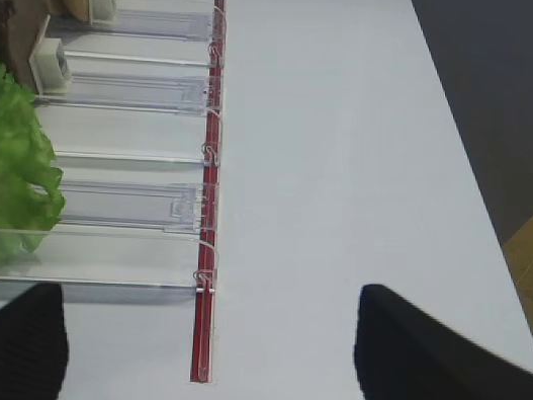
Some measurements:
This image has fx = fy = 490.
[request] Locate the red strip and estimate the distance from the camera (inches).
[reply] (207, 284), 12 in
